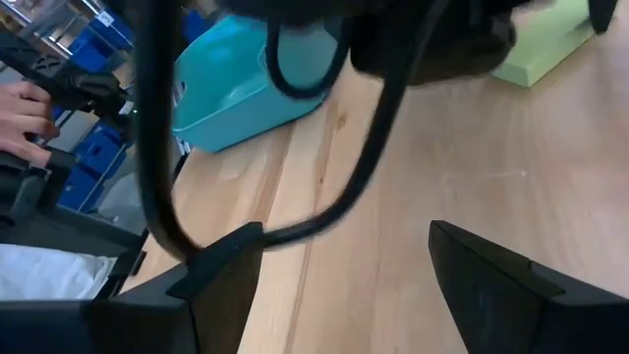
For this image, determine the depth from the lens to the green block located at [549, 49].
7.4 inches.
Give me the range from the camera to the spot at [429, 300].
5.8 inches.
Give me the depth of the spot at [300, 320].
7.1 inches.
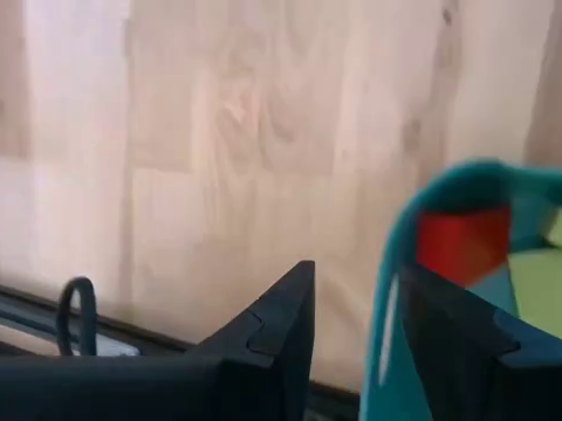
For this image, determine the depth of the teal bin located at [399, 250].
5.2 inches.
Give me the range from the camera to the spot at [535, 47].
6.4 inches.
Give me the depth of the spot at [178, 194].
10.0 inches.
